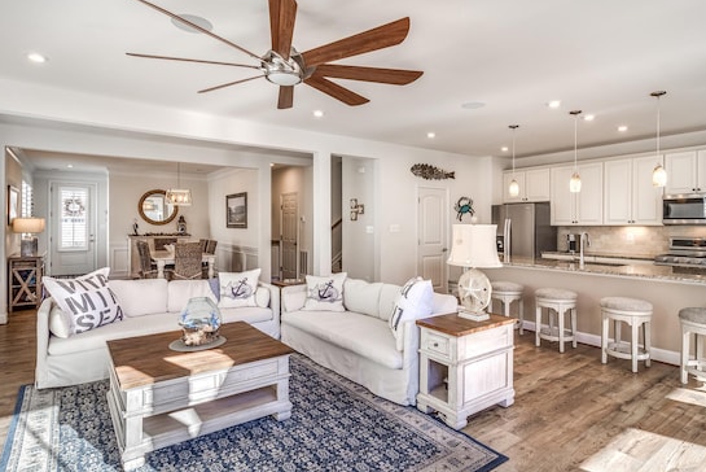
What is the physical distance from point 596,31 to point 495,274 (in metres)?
3.45

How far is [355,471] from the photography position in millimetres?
2260

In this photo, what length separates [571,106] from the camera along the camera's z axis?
440cm

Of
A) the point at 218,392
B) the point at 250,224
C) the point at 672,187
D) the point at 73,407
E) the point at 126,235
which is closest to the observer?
the point at 218,392

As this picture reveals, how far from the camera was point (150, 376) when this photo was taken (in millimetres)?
2415

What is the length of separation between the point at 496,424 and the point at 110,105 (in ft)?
15.4

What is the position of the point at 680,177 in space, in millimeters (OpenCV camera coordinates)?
(4470, -802, 5472)

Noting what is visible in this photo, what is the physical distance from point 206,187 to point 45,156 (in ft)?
11.7

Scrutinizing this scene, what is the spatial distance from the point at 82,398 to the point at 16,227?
14.5 ft

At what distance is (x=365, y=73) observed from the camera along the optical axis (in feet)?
8.67

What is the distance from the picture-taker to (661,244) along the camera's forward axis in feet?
19.4

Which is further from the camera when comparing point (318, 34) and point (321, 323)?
point (321, 323)

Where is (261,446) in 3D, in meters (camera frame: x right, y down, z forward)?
(-0.56, 1.30, 2.54)

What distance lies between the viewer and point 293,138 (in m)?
5.66

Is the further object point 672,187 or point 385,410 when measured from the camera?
point 672,187

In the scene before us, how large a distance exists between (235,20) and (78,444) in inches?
110

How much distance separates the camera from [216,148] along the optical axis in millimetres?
7151

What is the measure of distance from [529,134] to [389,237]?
8.19 feet

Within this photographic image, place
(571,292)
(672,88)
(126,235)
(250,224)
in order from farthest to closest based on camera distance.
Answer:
1. (126,235)
2. (250,224)
3. (571,292)
4. (672,88)

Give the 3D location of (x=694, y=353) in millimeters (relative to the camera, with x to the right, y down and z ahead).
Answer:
(3331, 1141, 3835)

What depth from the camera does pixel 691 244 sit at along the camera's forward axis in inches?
214

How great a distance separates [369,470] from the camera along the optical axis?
2.27 meters
